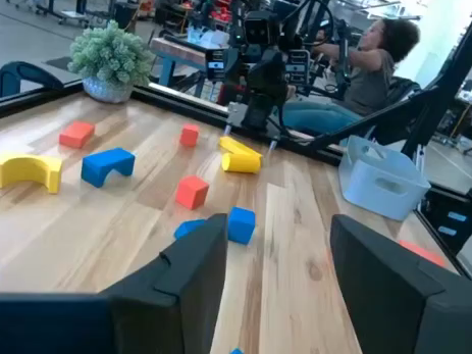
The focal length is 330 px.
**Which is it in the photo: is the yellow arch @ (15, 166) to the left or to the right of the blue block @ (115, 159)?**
left

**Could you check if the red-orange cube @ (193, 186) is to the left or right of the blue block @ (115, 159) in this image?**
right

